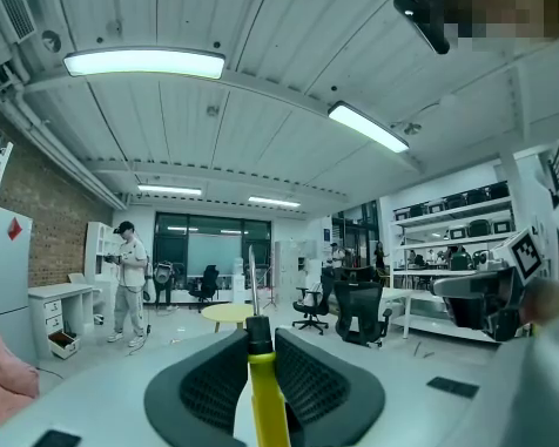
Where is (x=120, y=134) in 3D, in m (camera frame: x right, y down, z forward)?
(-2.220, -1.363, 1.862)

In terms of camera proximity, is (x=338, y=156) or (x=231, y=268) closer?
(x=338, y=156)

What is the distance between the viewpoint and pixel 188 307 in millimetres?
3867

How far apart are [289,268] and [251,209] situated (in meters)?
2.121

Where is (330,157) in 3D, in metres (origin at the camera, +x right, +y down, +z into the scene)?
(0.875, -1.124, 2.959)

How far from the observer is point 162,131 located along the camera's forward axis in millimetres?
2052

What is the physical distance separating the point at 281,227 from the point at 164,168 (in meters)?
3.620

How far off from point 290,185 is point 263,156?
1.165 m

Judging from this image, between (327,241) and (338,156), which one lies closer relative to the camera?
(338,156)

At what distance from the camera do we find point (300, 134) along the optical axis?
240.5cm

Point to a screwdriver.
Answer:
(267,408)

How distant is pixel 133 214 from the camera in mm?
3851

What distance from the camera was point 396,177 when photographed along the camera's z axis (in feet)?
11.272

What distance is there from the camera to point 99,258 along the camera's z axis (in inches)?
103.71

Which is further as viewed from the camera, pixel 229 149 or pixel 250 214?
pixel 250 214

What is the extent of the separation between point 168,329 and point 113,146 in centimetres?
328.4

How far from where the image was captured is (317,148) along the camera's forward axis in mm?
2715

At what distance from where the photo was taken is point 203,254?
4.660 meters
